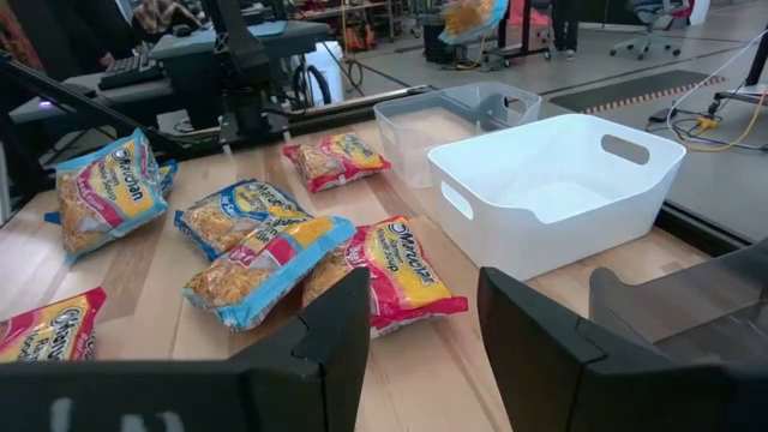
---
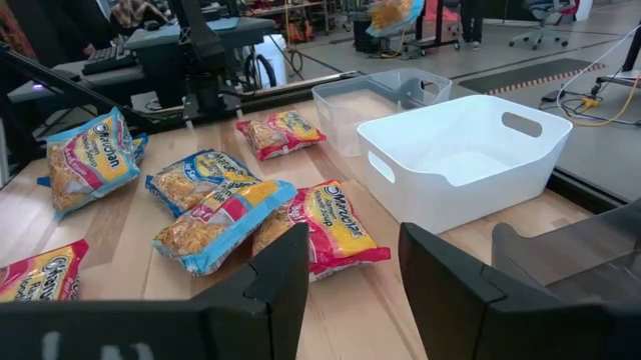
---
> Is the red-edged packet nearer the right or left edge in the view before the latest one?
left
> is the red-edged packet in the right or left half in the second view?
left
